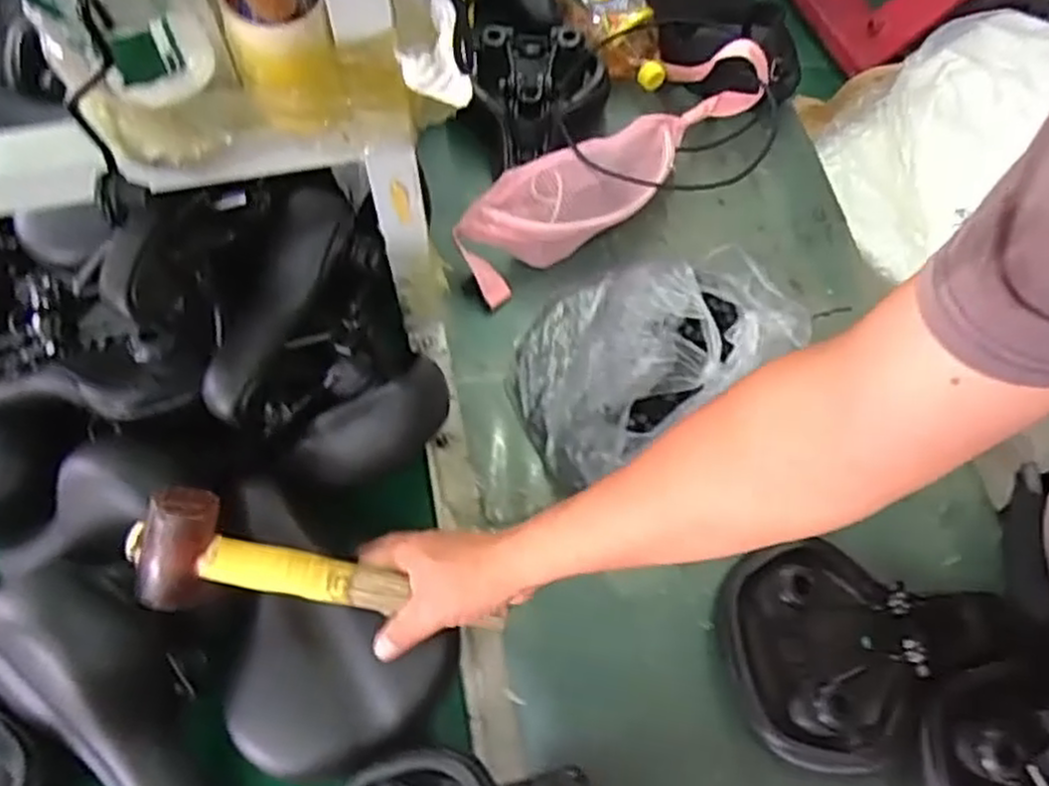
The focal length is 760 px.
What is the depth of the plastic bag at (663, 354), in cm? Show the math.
Edges: (525, 432), (767, 274)
Real size ≈ 29.0 cm
Size in the image = sqrt((767 - 525)^2 + (432 - 274)^2) = 289 px
Distance = focal length * real size / size in the image = 760 * 29.0 / 289 = 76.3 cm
